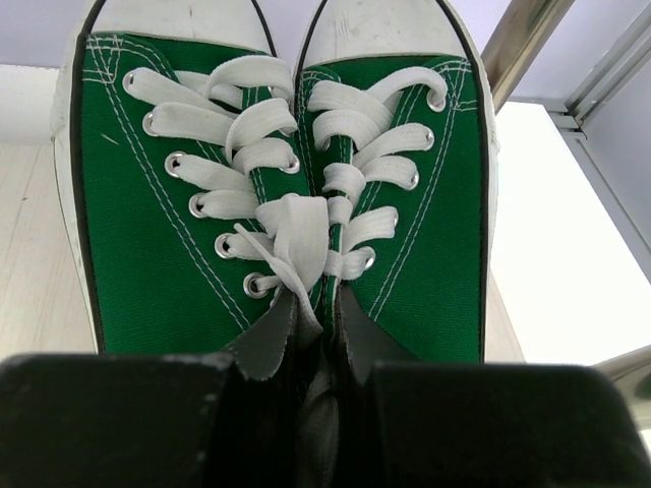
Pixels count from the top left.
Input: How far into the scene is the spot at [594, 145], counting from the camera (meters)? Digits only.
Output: 0.497
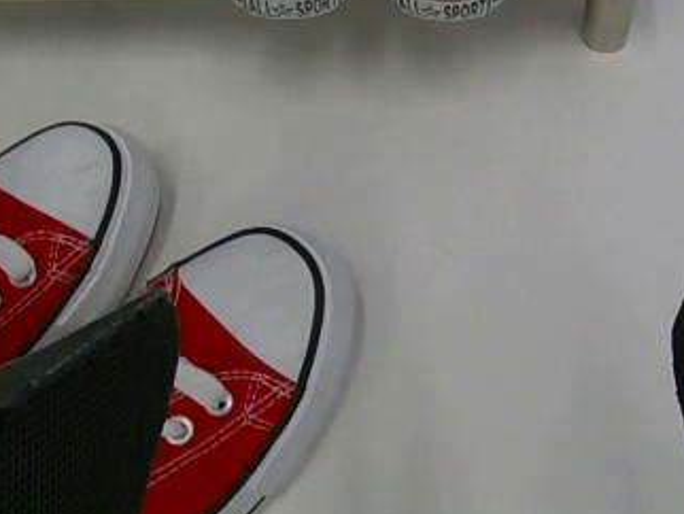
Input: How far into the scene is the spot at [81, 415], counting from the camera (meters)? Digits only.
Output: 0.117
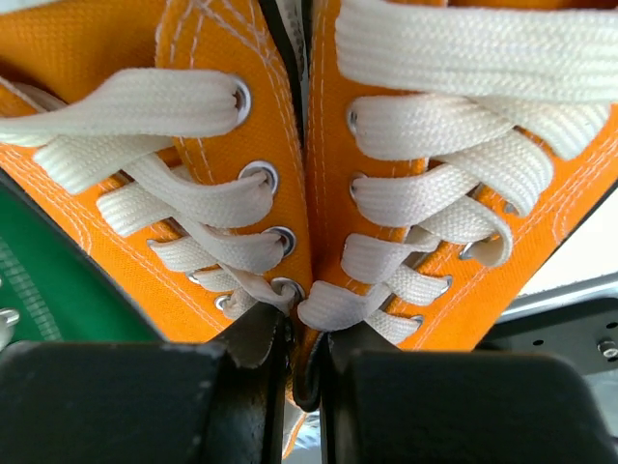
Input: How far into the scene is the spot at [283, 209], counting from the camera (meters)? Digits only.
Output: 0.089
